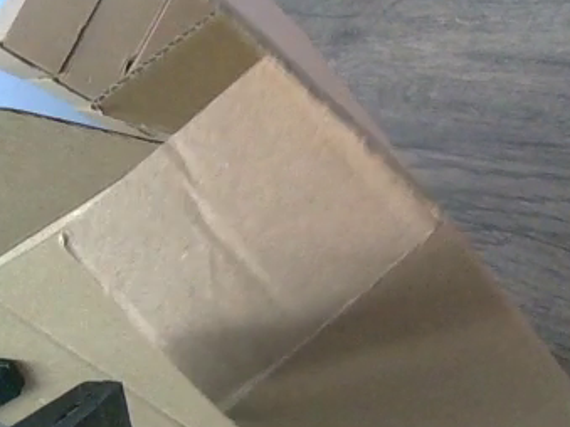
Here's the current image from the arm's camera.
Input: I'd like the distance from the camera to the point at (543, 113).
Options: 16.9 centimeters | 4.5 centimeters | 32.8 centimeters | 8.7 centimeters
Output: 32.8 centimeters
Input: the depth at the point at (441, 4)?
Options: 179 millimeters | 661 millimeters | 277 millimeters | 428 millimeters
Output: 428 millimeters
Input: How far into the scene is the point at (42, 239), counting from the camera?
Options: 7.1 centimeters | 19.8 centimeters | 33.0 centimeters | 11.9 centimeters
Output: 19.8 centimeters
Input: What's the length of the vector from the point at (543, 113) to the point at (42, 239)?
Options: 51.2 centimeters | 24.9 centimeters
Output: 24.9 centimeters
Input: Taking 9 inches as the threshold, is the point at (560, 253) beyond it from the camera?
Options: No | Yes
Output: Yes
